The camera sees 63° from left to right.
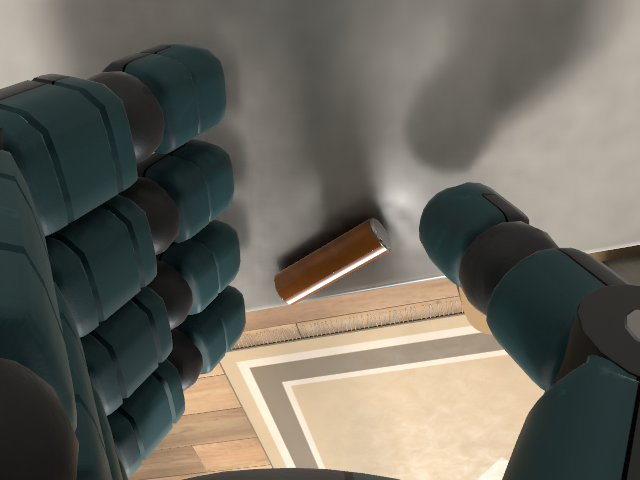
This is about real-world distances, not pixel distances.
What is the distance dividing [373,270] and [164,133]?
4.54 inches

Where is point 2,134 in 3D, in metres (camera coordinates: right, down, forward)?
(-0.056, -0.019, 0.093)

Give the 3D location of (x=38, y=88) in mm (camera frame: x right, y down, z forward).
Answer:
(-58, -31, 108)

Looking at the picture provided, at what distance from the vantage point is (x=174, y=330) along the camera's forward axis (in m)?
0.175

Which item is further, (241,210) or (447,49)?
(241,210)

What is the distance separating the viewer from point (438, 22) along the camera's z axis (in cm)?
16.6

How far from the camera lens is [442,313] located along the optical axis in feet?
4.216

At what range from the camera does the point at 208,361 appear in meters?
0.180

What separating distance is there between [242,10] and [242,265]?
101 millimetres

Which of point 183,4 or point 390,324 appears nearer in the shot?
point 183,4

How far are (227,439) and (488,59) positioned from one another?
1608 mm

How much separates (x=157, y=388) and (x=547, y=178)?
0.502ft

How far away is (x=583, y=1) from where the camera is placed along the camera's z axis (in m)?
0.161

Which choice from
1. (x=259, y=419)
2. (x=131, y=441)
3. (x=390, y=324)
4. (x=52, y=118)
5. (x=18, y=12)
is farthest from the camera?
(x=259, y=419)

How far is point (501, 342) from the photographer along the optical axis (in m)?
0.137

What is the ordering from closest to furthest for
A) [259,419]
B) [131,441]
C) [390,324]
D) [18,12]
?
[131,441], [18,12], [390,324], [259,419]

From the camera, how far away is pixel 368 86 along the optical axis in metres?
0.178

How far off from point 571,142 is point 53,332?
17.9cm

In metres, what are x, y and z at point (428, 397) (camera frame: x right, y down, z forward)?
(0.298, 0.433, 1.448)

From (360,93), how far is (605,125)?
0.282 ft

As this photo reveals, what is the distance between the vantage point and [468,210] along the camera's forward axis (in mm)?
154

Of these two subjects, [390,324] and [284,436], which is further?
[284,436]

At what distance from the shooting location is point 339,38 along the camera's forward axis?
17.0 centimetres
